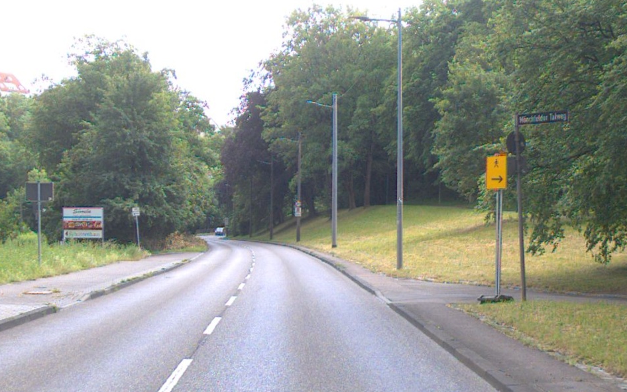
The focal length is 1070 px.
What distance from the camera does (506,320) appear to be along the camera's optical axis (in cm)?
1646

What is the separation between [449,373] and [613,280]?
14438 millimetres

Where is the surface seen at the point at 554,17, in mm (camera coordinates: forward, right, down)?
(23452, 5270, -3714)

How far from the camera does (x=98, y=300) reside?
2522 centimetres

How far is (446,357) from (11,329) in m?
7.67

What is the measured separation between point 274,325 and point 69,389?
7332mm

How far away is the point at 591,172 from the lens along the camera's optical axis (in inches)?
1074

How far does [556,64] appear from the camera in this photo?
22544 mm

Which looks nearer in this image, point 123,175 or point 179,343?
point 179,343

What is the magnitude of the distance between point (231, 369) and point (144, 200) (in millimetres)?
62777

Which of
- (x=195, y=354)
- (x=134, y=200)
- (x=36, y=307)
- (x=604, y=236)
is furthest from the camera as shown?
(x=134, y=200)

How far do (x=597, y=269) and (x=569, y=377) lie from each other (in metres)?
18.6

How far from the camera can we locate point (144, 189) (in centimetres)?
7271

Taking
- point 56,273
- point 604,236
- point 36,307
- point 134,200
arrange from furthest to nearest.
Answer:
point 134,200
point 56,273
point 604,236
point 36,307

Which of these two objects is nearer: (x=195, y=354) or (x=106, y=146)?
(x=195, y=354)

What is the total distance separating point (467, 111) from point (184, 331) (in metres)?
42.3

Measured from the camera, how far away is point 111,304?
23826mm

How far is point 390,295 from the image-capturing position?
2447 centimetres

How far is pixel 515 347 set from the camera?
13.2 m

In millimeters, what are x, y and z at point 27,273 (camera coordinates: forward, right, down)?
(31448, -8406, 2177)

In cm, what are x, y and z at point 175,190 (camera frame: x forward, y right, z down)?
(7369, -951, -33)

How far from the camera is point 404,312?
1932 cm

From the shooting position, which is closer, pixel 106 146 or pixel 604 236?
pixel 604 236
